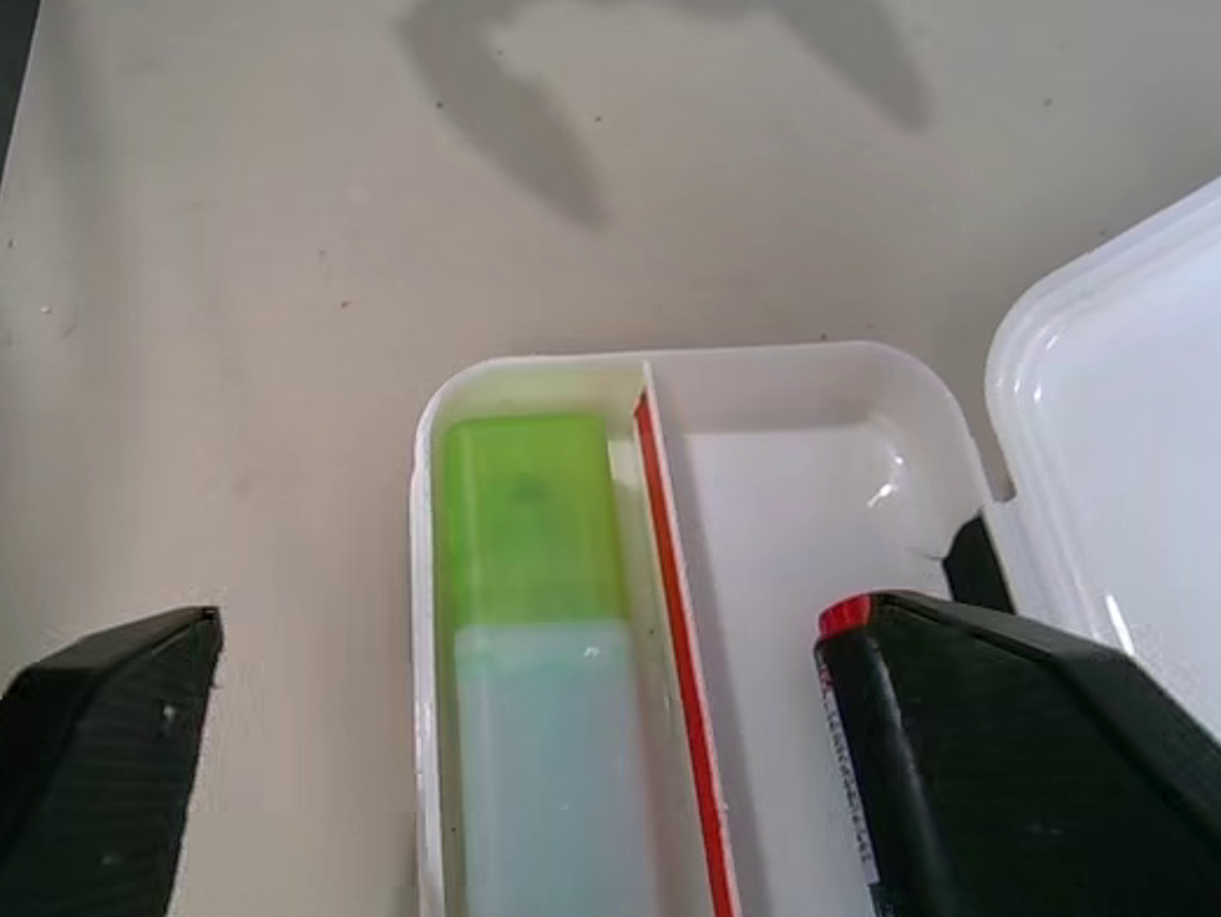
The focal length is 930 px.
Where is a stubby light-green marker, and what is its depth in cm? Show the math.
Pixel: (536, 693)
Edge pixels: (445, 769), (641, 758)
Size in the image = sqrt((641 - 445)^2 + (769 - 758)^2) = 196 px
Real size ≈ 3.1 cm
Distance from the camera = focal length * real size / size in the image = 930 * 3.1 / 196 = 14.7 cm
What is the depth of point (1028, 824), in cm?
7.3
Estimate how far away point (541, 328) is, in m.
0.189
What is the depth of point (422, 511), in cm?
16.4
